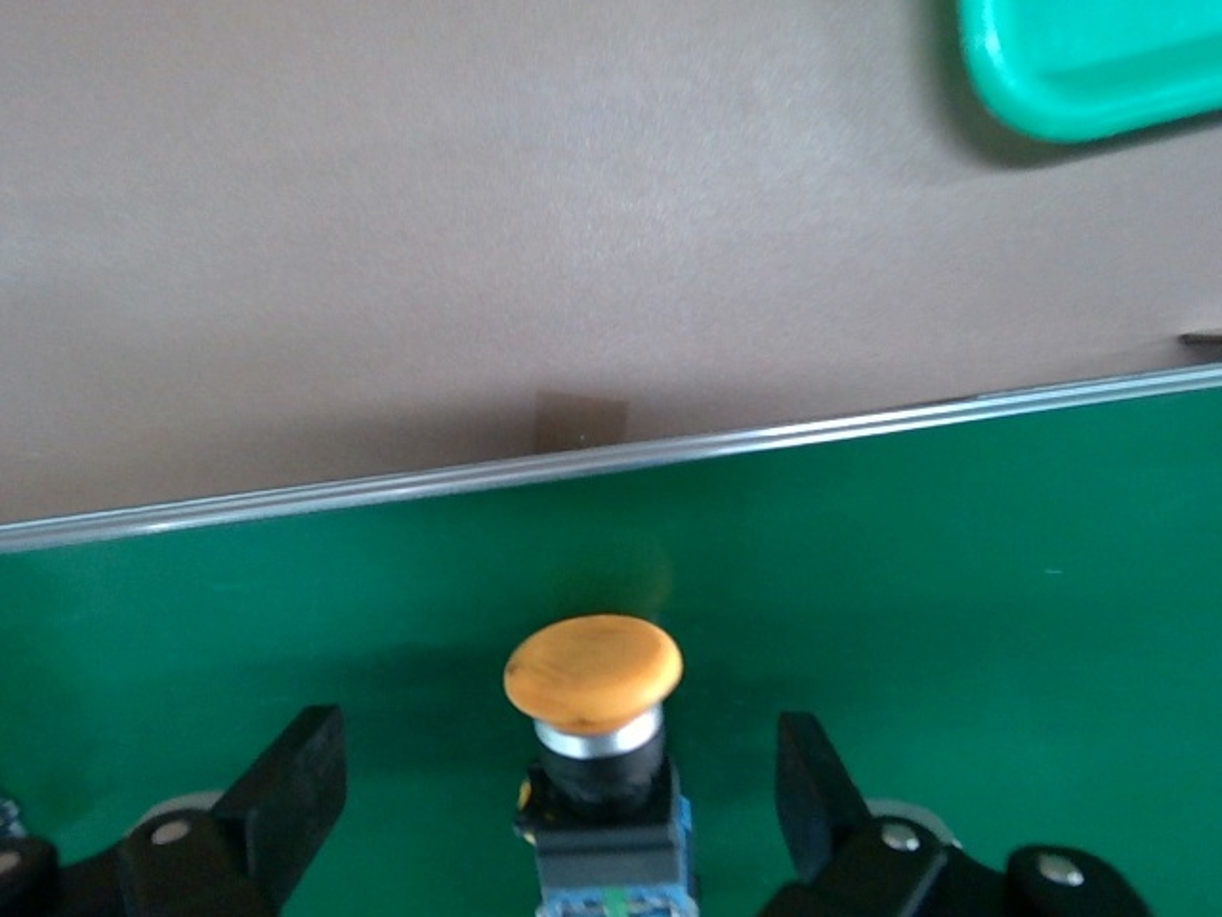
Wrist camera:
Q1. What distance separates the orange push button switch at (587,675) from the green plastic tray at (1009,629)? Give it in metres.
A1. Around 0.102 metres.

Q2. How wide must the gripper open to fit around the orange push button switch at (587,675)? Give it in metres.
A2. Around 0.039 metres.

